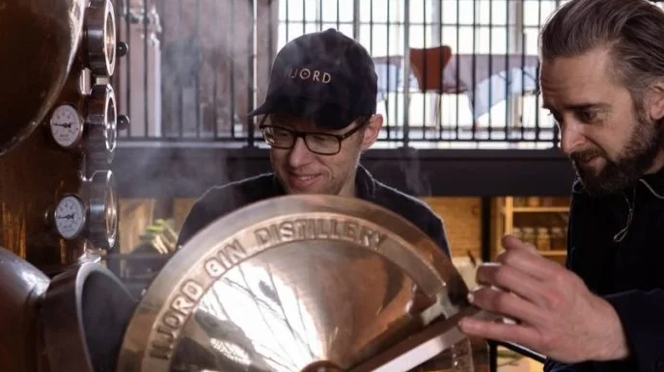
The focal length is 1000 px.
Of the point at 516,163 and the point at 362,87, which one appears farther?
the point at 516,163

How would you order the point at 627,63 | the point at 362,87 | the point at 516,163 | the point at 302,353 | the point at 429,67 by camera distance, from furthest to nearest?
the point at 429,67 > the point at 516,163 > the point at 362,87 > the point at 627,63 > the point at 302,353

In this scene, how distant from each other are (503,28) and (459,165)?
5.56m

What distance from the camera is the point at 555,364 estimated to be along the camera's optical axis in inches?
62.9

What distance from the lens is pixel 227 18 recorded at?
372 inches

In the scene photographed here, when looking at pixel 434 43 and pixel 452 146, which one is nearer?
pixel 452 146

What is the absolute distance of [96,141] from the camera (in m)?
2.69

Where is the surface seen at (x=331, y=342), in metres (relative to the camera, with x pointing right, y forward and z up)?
(0.00, 0.62, -0.10)

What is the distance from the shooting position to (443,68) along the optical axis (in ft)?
26.1

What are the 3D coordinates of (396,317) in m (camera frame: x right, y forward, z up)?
(0.04, 0.64, -0.08)

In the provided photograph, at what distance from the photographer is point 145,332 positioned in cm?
58

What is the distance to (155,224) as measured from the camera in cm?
664

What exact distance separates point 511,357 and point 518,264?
6087 mm

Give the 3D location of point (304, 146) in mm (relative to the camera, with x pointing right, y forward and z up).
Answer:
(-46, 1704, 68)

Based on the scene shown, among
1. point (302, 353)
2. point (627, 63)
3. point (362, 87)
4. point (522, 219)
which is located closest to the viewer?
point (302, 353)

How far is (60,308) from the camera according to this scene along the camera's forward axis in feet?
2.09

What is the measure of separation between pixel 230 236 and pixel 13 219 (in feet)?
5.26

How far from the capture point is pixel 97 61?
257cm

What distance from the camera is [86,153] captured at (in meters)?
2.70

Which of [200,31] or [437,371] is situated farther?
[200,31]

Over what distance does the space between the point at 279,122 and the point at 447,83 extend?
270 inches

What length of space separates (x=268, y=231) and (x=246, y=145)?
5465 millimetres

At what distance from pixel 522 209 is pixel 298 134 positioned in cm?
845
